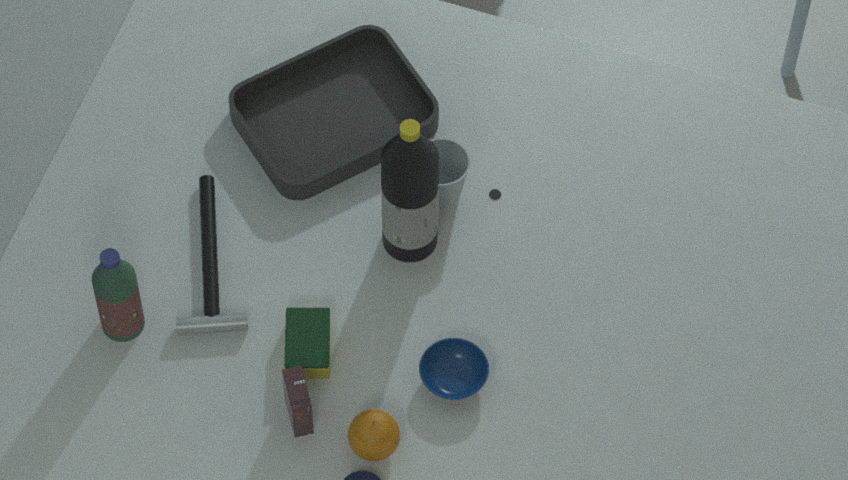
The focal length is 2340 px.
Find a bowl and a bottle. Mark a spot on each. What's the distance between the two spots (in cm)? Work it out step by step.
Bowl: pixel (453, 368), depth ~ 357.9 cm
Bottle: pixel (409, 194), depth ~ 351.7 cm
Offset in the image plane ~ 27.4 cm
Depth offset = 357.9 - 351.7 = 6.2 cm
Straight-line distance = sqrt(offset in the image plane**2 + depth offset**2) = sqrt(27.4**2 + 6.2**2) = 28.1 cm
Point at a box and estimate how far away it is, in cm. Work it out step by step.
Location: (297, 401)
Opposite edges: (289, 368), (306, 434)
Apparent size = sqrt((306 - 289)**2 + (434 - 368)**2) = 68 px
Real size ~ 10.7 cm
Distance from the camera = focal length * real size / apparent size = 2340 * 10.7 / 68 = 368.2 cm
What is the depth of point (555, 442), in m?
3.52
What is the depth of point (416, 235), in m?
3.62
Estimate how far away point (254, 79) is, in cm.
381.3
